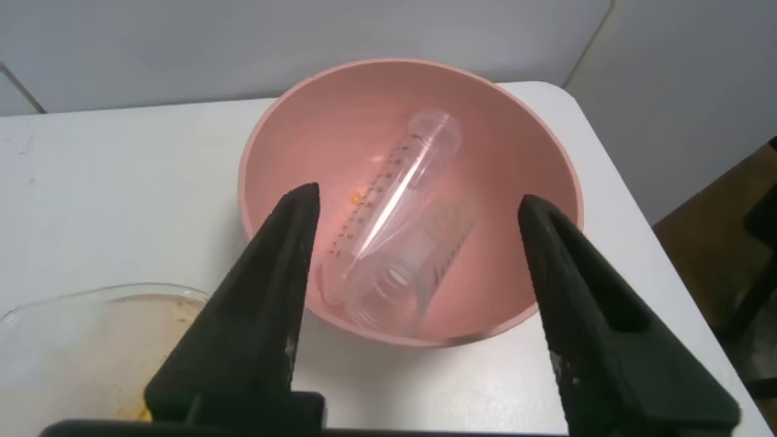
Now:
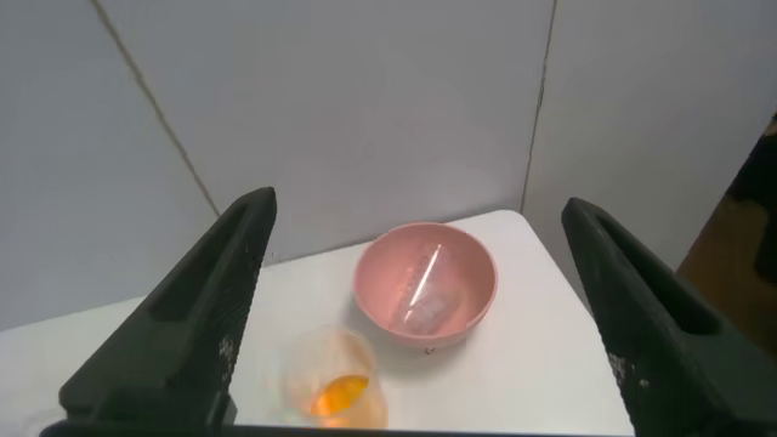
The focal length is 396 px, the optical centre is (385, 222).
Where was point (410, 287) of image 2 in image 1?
[375, 195]
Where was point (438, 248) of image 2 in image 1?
[443, 121]
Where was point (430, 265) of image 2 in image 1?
[421, 155]
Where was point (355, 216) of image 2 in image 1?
[275, 33]
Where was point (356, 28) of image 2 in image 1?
out of view
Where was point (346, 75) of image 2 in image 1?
out of view
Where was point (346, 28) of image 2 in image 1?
out of view
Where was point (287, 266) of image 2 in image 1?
[122, 115]
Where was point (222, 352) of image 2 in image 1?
on the gripper
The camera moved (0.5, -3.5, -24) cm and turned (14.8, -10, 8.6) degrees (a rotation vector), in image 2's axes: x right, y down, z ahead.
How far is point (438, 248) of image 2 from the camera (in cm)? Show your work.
Same point in image 1: (443, 121)
Lens distortion: small
Without the rotation = (443, 121) rotated by (-14.8, 10, -8.6) degrees = (505, 211)
Disparity in x = 505 - 438 = 67 px
Pixels from centre = 505 - 385 = 120 px
Depth = (focal length × move right - pixels from centre × move ahead) / disparity = (396 × 0.5 - 120 × (-24)) / 67 = (198 - (-2880)) / 67 = 3078 / 67 = 45.9 cm
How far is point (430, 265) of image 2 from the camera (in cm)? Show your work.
Same point in image 1: (421, 155)
Lens distortion: small
Without the rotation = (421, 155) rotated by (-14.8, 10, -8.6) degrees = (489, 247)
Disparity in x = 489 - 430 = 59 px
Pixels from centre = 489 - 385 = 104 px
Depth = (focal length × move right - pixels from centre × move ahead) / disparity = (396 × 0.5 - 104 × (-24)) / 59 = (198 - (-2496)) / 59 = 2694 / 59 = 45.7 cm
